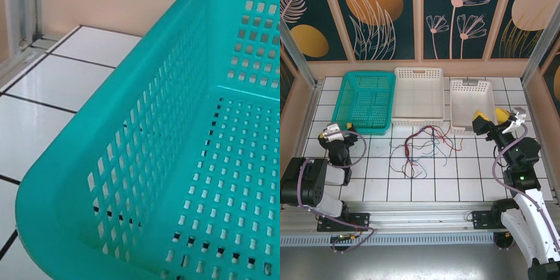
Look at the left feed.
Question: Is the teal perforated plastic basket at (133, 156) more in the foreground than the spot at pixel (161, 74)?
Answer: yes

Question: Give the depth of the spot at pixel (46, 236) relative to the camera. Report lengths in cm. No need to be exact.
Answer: It's roughly 12 centimeters from the lens.

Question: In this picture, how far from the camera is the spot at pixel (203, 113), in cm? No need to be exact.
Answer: It's 36 centimeters away.

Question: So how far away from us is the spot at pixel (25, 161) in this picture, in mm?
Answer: Looks like 293 millimeters.

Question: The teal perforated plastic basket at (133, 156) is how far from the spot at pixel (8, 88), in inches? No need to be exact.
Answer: That's roughly 9 inches.

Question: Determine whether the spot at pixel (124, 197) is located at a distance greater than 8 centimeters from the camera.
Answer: yes

